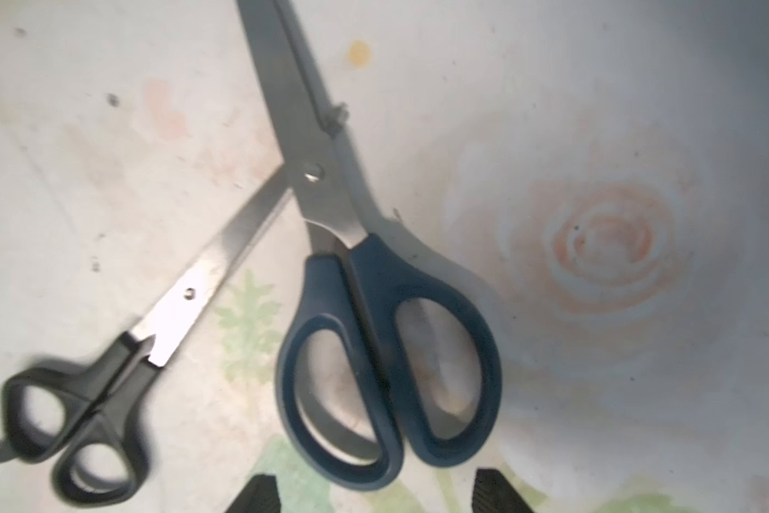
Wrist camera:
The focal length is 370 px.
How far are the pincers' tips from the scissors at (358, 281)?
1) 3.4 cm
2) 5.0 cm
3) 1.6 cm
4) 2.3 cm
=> 2)
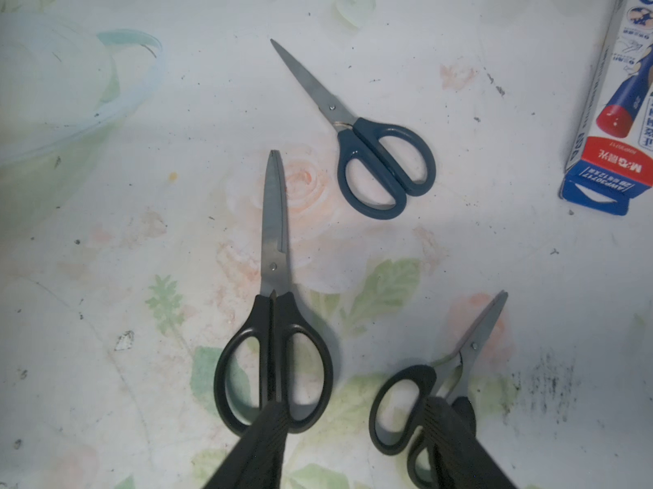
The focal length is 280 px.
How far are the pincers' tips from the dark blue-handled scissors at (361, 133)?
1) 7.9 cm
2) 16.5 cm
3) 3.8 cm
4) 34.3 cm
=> 2)
